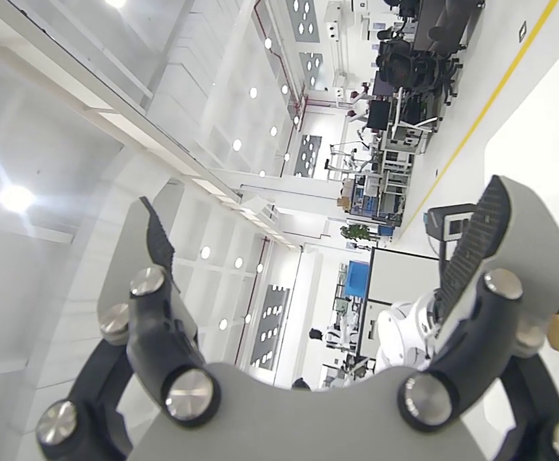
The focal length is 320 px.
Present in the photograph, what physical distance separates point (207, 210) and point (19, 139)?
356.0 centimetres

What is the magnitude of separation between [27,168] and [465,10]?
5189 millimetres

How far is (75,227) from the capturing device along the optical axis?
4.082m

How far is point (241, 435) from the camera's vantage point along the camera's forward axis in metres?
0.070

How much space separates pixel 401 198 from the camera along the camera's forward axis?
244.10 inches

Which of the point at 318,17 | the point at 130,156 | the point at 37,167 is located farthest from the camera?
the point at 318,17

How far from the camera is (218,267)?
7167 mm

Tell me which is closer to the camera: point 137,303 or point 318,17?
point 137,303

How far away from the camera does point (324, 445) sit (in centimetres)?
6.8

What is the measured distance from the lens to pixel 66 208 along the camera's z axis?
13.001ft

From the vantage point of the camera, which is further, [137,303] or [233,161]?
[233,161]

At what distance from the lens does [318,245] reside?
8.124m

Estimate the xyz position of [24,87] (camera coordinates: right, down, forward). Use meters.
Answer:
(-2.697, -1.480, 3.161)

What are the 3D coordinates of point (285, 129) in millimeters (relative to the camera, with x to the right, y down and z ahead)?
(195, -2693, 8278)

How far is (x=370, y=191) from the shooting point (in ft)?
20.329

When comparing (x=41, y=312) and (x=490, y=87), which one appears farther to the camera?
(x=41, y=312)

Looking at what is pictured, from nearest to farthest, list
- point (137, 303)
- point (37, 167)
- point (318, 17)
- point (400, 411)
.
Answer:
point (400, 411) → point (137, 303) → point (37, 167) → point (318, 17)

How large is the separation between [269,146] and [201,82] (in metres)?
3.018

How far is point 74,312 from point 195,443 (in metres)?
4.779

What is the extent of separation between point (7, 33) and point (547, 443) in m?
3.417

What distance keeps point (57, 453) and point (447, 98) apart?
5.133 m

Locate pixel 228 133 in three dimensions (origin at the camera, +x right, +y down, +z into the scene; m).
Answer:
(-1.055, -2.062, 6.605)

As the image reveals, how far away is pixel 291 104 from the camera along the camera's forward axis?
27.028 feet
